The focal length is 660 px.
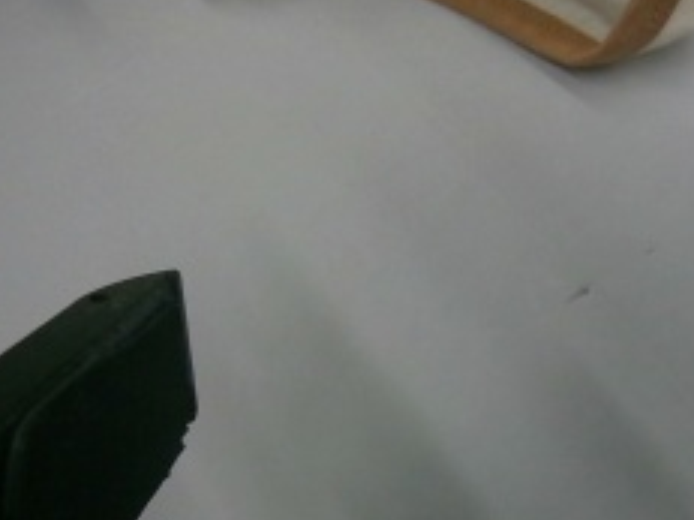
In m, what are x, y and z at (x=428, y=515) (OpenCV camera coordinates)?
(0.016, 0.049, 0.124)

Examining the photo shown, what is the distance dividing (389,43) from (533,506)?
11.5 centimetres

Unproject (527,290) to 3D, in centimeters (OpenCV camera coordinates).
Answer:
(3.9, 0.6, 13.6)

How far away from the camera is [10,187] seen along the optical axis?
17.1 cm

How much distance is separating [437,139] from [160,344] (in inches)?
3.54

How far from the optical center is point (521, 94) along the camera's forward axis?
0.508ft

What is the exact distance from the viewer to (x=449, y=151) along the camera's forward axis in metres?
0.152

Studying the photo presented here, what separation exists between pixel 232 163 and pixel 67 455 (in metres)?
0.104

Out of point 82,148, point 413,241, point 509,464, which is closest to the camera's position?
point 509,464

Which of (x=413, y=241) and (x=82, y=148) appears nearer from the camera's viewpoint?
(x=413, y=241)

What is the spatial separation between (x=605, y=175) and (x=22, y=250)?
0.135 meters

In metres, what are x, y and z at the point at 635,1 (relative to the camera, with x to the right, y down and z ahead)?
(0.065, -0.059, 0.139)

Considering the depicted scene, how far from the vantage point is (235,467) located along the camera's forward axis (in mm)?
135

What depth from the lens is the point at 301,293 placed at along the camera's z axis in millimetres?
146

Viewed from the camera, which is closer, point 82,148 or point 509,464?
point 509,464

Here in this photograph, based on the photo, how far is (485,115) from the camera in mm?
154

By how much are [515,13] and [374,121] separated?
1.82 inches

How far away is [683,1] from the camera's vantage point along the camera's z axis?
0.145 m

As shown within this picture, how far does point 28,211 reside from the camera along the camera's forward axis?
167mm

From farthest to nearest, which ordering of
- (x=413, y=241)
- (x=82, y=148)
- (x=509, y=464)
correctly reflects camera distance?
1. (x=82, y=148)
2. (x=413, y=241)
3. (x=509, y=464)

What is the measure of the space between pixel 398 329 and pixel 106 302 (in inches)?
2.63

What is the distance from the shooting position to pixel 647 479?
0.387 feet
